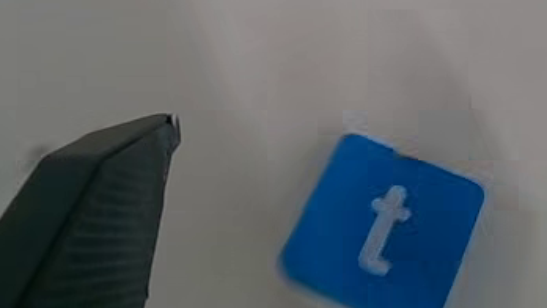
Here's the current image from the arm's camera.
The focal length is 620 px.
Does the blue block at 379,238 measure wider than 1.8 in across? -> No
